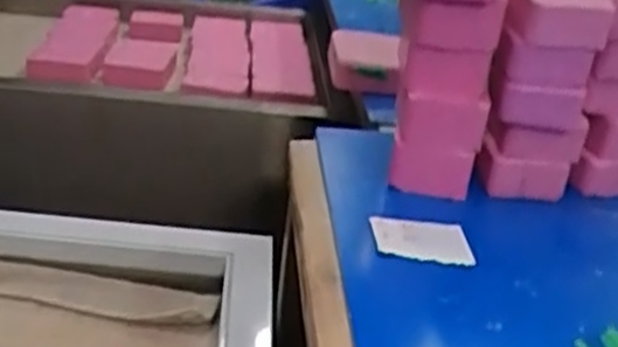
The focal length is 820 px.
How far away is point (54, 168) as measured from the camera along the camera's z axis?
851 millimetres

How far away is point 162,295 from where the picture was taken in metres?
0.67

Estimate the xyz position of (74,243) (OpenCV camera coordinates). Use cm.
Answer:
(-19.6, 5.9, 67.3)

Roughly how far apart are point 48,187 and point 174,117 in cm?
17.7

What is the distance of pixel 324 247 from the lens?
0.41m

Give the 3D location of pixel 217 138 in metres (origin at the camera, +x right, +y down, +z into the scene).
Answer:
(-0.095, -0.036, 0.847)

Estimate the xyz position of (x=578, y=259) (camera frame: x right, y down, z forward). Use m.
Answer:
(0.140, 0.045, 0.442)

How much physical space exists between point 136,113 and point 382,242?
0.46 meters

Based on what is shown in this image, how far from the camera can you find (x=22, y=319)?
2.060 ft

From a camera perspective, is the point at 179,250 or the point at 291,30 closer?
the point at 179,250

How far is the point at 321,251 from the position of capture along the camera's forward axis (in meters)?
0.41

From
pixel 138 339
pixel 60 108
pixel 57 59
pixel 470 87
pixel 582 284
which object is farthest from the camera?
pixel 57 59

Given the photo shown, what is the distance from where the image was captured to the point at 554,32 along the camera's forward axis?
17.39 inches

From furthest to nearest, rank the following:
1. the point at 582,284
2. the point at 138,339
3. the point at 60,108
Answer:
the point at 60,108 → the point at 138,339 → the point at 582,284

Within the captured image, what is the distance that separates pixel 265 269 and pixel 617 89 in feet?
0.99

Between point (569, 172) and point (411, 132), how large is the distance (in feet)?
0.32

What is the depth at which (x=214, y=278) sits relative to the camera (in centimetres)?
68.3

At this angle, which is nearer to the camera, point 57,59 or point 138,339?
point 138,339

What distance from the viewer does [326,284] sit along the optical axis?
1.274ft

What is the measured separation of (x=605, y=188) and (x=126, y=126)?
49.2cm

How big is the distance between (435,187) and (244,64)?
489 mm

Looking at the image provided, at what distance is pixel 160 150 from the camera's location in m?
0.86

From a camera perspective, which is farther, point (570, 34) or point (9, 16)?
point (9, 16)
